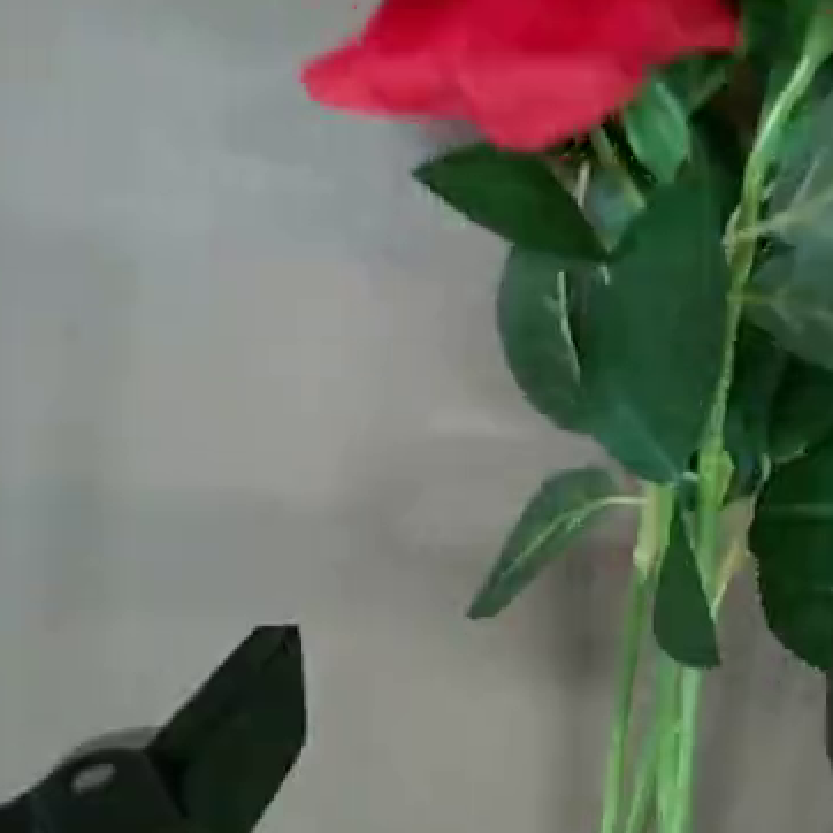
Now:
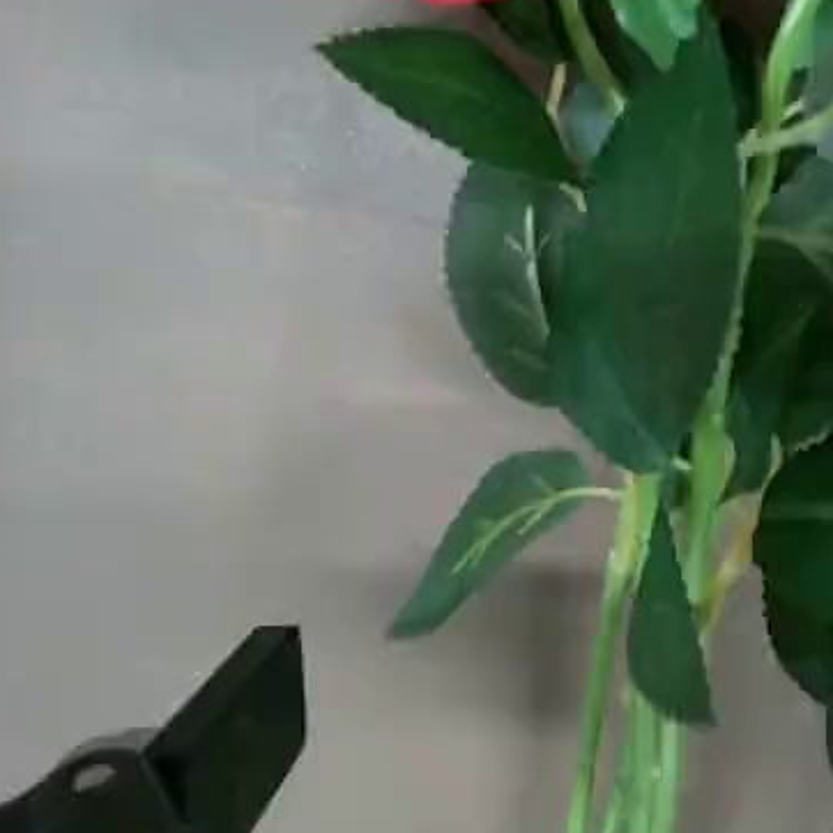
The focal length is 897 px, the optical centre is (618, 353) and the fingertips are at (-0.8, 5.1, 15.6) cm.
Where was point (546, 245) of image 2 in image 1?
[575, 301]
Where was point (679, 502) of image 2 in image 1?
[691, 506]
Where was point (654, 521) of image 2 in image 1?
[671, 522]
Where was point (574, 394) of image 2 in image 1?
[602, 424]
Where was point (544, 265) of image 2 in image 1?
[574, 320]
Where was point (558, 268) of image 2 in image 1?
[593, 324]
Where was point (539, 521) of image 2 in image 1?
[578, 524]
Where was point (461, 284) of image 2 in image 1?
[509, 334]
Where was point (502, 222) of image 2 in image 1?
[541, 285]
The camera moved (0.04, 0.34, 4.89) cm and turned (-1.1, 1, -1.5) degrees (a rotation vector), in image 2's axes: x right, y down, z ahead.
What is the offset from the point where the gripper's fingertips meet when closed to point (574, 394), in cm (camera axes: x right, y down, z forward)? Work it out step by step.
Match in image 1: (602, 424)
Lens distortion: small, but the parallax is too slight for a reliable depth
Estimated depth ≈ 14.7 cm
Right of the camera = (x - centre x) × depth / focal length = (574 - 618) × 14.7 / 897 = -0.7 cm
Down from the camera = (y - centre y) × depth / focal length = (394 - 353) × 14.7 / 897 = 0.7 cm
From the fingertips = (right, down, depth) - fingertips = (-0.7, 0.7, 14.7) - (-0.8, 5.1, 15.6) = (0.1, -4.4, -0.9) cm
Between the fingers? no
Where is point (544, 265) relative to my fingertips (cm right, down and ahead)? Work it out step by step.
Match in image 1: (574, 320)
Lens distortion: small
With the camera's turn undone = (574, 320) rotated by (1.1, -1, 1.5) degrees = (559, 301)
Parallax in y = 301 - 265 = 36 px
Pixels from centre = 301 - 353 = -52 px
Depth = (focal length × move down - pixels from centre × move ahead) / parallax = (897 × 0.34 - (-52) × 4.89) / 36 = (304.98 - (-254.28)) / 36 = 559.26 / 36 = 15.5 cm
Right of the camera = (x - centre x) × depth / focal length = (544 - 618) × 15.5 / 897 = -1.3 cm
Down from the camera = (y - centre y) × depth / focal length = (265 - 353) × 15.5 / 897 = -1.5 cm
From the fingertips = (right, down, depth) - fingertips = (-1.3, -1.5, 15.5) - (-0.8, 5.1, 15.6) = (-0.5, -6.6, -0.1) cm
Between the fingers? no
